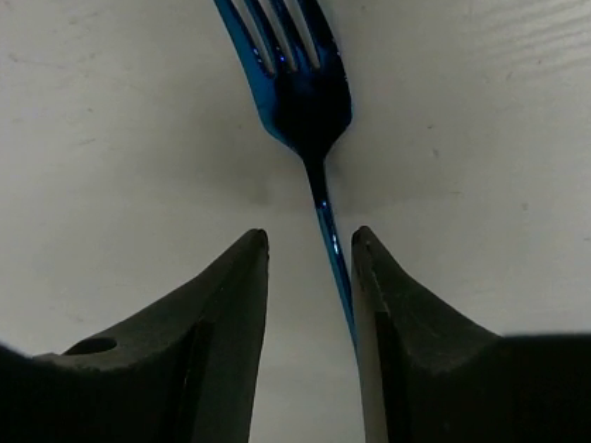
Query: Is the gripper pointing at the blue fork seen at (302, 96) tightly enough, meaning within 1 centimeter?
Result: no
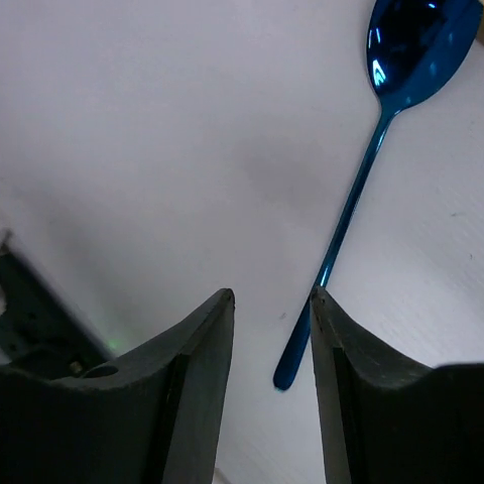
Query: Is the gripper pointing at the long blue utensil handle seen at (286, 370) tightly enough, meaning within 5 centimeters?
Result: no
